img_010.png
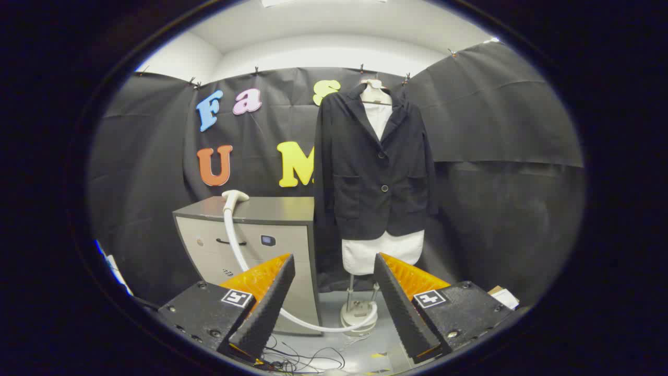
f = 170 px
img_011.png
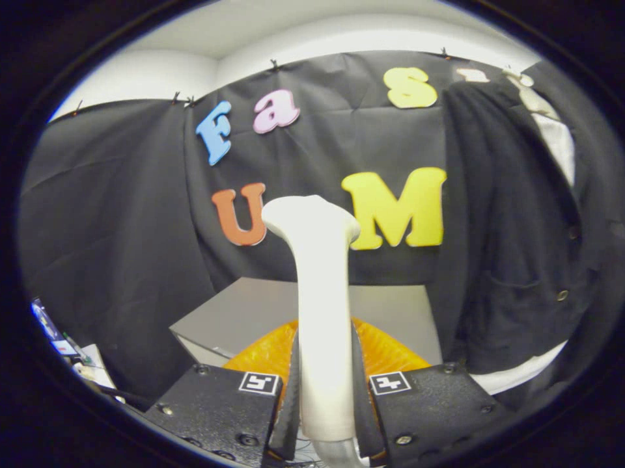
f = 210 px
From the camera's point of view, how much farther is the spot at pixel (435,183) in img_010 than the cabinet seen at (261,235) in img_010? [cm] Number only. 17.8
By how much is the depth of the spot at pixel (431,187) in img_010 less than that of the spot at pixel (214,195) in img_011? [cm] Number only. 31.2
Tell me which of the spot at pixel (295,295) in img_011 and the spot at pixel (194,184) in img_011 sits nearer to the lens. spot at pixel (295,295) in img_011
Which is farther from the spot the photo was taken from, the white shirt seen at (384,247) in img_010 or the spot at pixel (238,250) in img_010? white shirt seen at (384,247) in img_010
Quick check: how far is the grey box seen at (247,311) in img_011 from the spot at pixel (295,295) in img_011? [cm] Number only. 12.7
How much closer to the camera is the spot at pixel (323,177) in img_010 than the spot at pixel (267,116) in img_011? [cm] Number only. 16.5
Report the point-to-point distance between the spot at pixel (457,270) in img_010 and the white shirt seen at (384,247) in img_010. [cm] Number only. 62.0
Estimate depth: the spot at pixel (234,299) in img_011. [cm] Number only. 49.3
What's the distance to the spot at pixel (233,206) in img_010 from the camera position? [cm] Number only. 46.3
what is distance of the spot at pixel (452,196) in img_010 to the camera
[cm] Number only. 75.0
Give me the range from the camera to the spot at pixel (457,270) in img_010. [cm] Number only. 68.3
